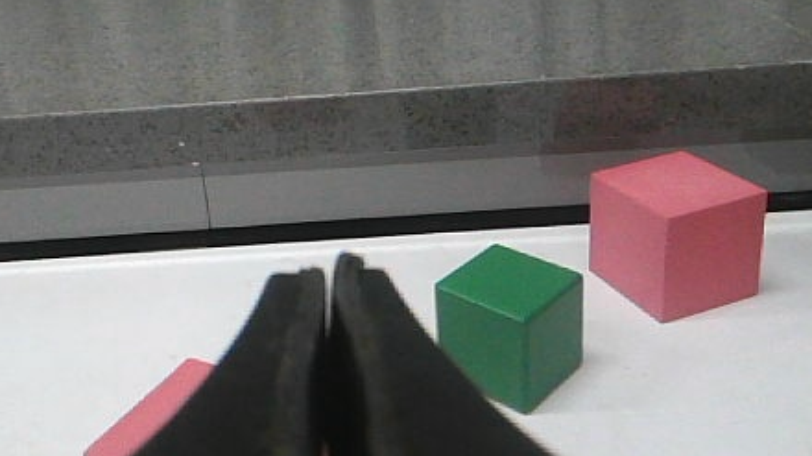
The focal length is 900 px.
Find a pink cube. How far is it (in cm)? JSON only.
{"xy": [676, 220], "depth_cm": 43.9}
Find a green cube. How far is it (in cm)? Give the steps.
Location: (506, 307)
Edges: (465, 262), (569, 375)
Size in the image = sqrt((569 - 465)**2 + (375 - 262)**2) = 154 px
Actual size ~ 6.9 cm
Depth = focal length * actual size / size in the image = 900 * 6.9 / 154 = 40.3 cm
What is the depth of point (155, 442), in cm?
7.7
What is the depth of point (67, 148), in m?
0.548
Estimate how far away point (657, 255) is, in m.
0.450
